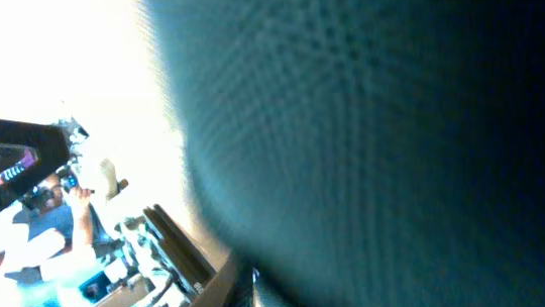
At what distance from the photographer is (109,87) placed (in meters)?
0.27

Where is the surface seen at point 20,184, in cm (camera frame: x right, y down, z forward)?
(-9.6, 1.2, 12.6)

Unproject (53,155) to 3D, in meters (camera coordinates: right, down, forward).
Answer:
(-0.091, 0.001, 0.138)

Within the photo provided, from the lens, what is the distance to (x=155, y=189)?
1.146 feet

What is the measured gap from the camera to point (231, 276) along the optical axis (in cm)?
7.5

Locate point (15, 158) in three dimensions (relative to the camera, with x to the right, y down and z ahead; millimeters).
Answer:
(-100, 2, 129)

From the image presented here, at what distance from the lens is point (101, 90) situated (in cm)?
30.5

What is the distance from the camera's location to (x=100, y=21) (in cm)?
20.6

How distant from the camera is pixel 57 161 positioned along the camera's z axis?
13.9 cm

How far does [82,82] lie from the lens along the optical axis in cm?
35.9

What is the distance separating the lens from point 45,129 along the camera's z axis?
0.14m

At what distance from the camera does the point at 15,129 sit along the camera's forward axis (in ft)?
0.42
